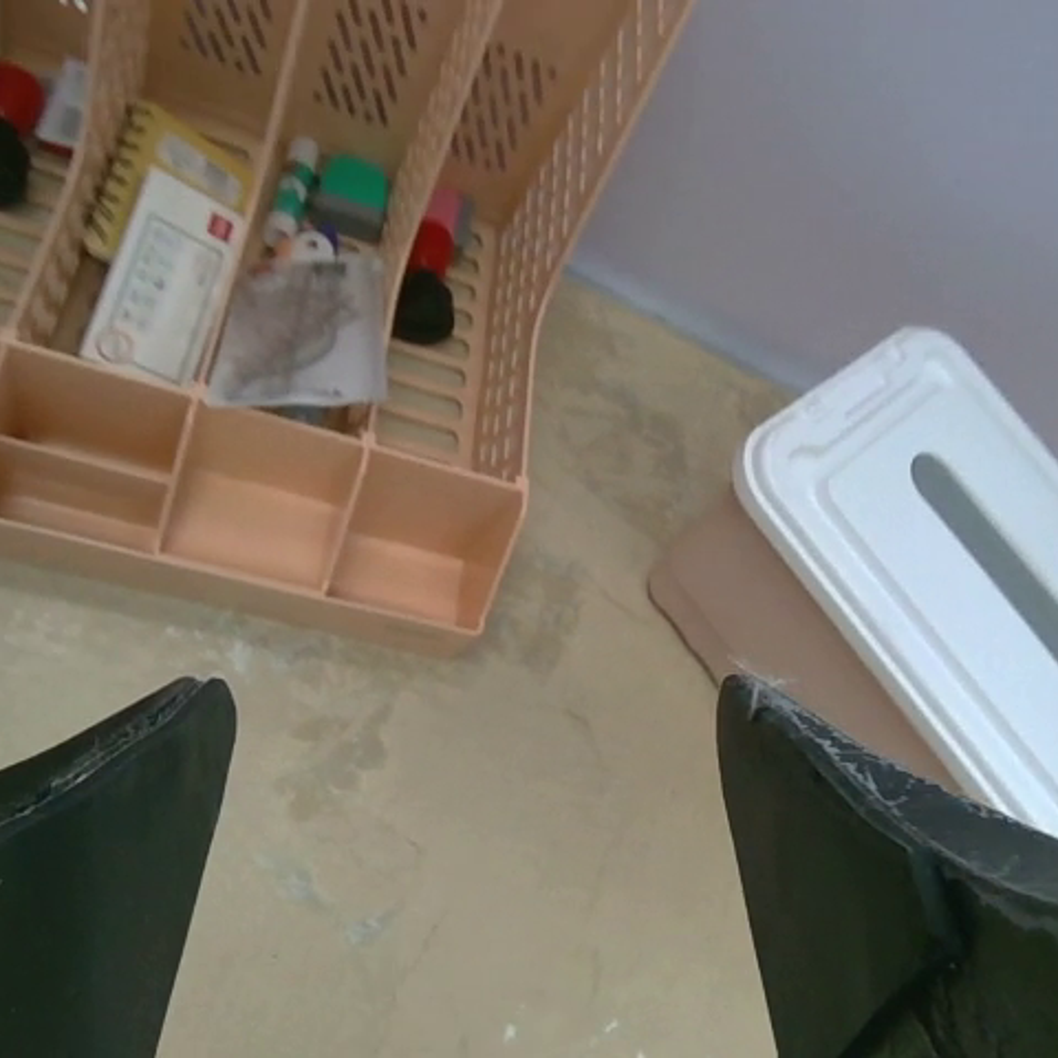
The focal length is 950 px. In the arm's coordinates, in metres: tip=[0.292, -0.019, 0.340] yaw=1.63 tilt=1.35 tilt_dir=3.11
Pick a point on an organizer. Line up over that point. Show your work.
Organizer: pixel (340, 530)
Spot straight below the gripper: (217, 927)
Error right in the image ≈ 0.023 m
Error up in the image ≈ 0.173 m
Image right, in the arm's axes = (cos(yaw), sin(yaw)) = (cos(1.63), sin(1.63)) = (-0.059, 0.998)
Image up, in the arm's axes = (-sin(yaw), cos(yaw)) = (-0.998, -0.059)
Move = error right × image right + error up × image up = 0.023 × (-0.059, 0.998) + 0.173 × (-0.998, -0.059) = (-0.174, 0.013) m
Target = tip + move = (0.292, -0.019) + (-0.174, 0.013) = (0.118, -0.006) m
Length of the move = √((-0.174)² + 0.013²) = 0.174 m
Lined up before moving (within 0.02 m)? 0.174 ≥ 0.02, so no
